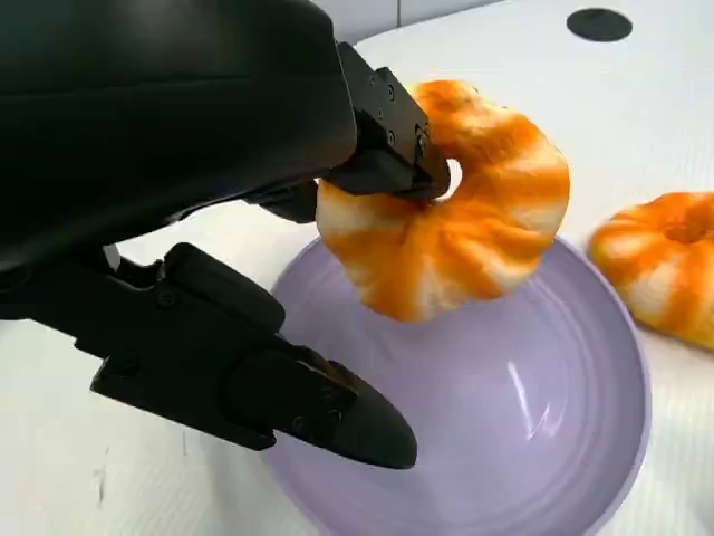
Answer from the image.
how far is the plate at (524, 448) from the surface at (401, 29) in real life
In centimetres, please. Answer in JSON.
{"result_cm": 39.3}
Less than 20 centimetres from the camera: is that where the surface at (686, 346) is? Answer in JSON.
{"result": false}
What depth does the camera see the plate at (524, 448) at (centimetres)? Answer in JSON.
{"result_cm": 21.9}
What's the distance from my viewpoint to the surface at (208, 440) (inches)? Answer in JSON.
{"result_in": 9.4}
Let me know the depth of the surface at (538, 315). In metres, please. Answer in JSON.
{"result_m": 0.252}
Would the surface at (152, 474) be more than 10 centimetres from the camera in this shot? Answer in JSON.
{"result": true}
